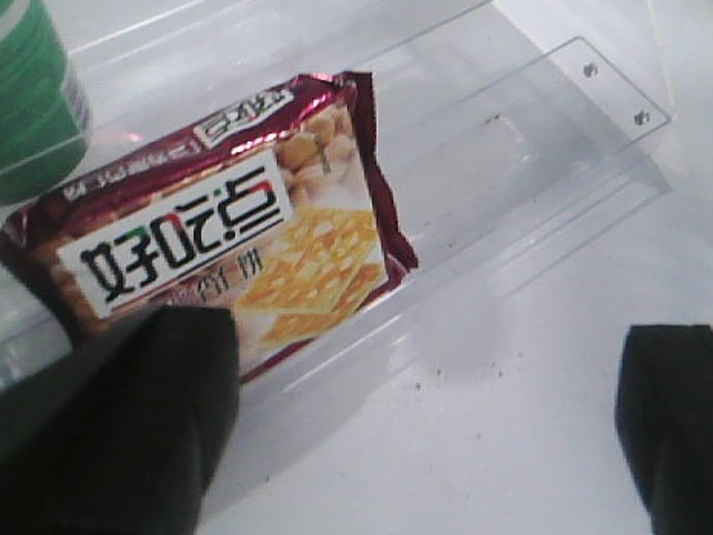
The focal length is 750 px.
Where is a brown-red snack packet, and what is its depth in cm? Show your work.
Location: (257, 212)
Edges: (63, 324), (381, 173)
Span in the image = √((381 − 63)² + (324 − 173)²) = 352 px
Physical span ≈ 13.6 cm
Distance = focal length × physical span ÷ span in the image = 750 × 13.6 ÷ 352 = 29.0 cm
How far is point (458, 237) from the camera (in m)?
0.41
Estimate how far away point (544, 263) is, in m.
0.41
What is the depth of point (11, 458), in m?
0.07
